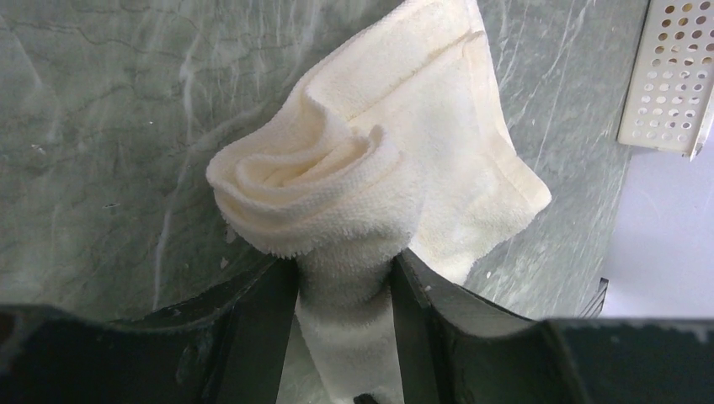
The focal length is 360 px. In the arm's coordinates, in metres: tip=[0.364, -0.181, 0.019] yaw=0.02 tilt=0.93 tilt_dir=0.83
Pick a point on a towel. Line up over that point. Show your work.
Towel: at (380, 170)
Where the gripper would land: (314, 235)
Offset right in the image ~ -0.007 m, after correcting for the viewing angle (in raw pixels, the point is right of the landing spot)
Offset up in the image ~ 0.037 m
Image right, in the arm's axes = (cos(yaw), sin(yaw)) = (cos(0.02), sin(0.02)) = (1.000, 0.020)
Image up, in the arm's axes = (-sin(yaw), cos(yaw)) = (-0.020, 1.000)
Move = offset right * image right + offset up * image up = -0.007 * (1.000, 0.020) + 0.037 * (-0.020, 1.000) = (-0.008, 0.037) m
Target = tip + move = (0.364, -0.181) + (-0.008, 0.037) = (0.356, -0.144) m
Length of the move = sqrt((-0.008)**2 + 0.037**2) = 0.038 m
Already lined up (within 0.02 m)? 0.038 >= 0.02, so no
